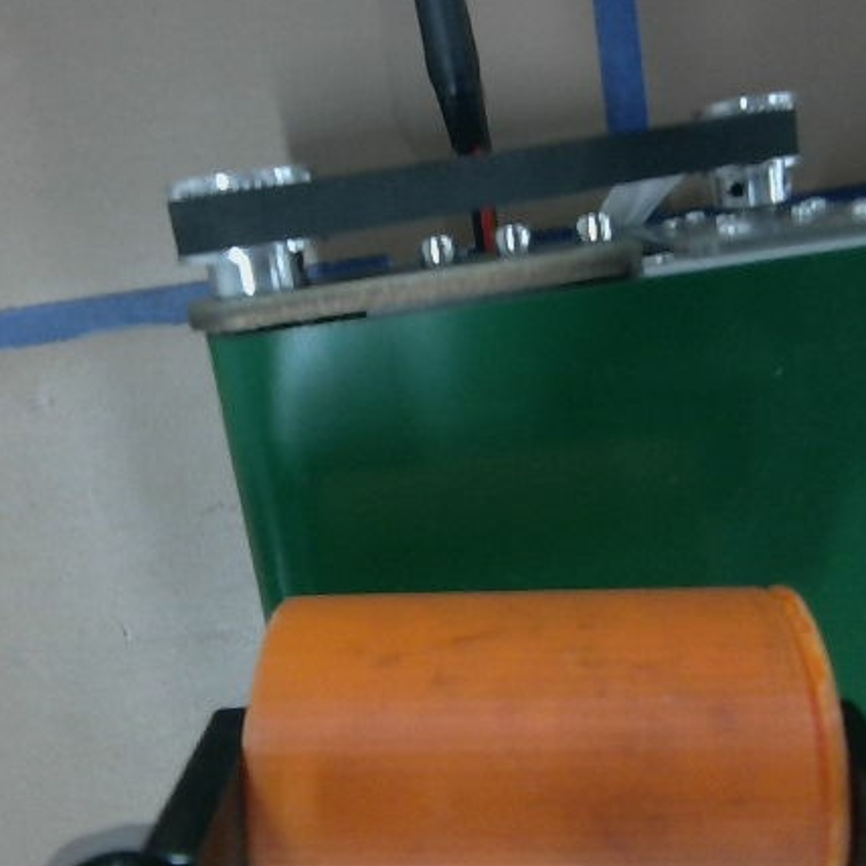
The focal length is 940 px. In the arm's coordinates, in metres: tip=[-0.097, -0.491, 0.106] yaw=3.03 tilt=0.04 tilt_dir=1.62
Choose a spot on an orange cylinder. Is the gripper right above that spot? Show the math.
Orange cylinder: pixel (624, 733)
Where the gripper would land: (525, 730)
Offset right in the picture ≈ 0.012 m
Offset up in the picture ≈ 0.014 m
Picture right, in the arm's axes = (cos(yaw), sin(yaw)) = (cos(3.03), sin(3.03)) = (-0.994, 0.111)
Picture up, in the arm's axes = (-sin(yaw), cos(yaw)) = (-0.111, -0.994)
Move = offset right × picture right + offset up × picture up = 0.012 × (-0.994, 0.111) + 0.014 × (-0.111, -0.994) = (-0.013, -0.013) m
Goal = tip + move = (-0.097, -0.491) + (-0.013, -0.013) = (-0.110, -0.504) m
Distance to move = √((-0.013)² + (-0.013)²) = 0.018 m
Lined up (within 0.02 m)? 0.018 < 0.02, so yes
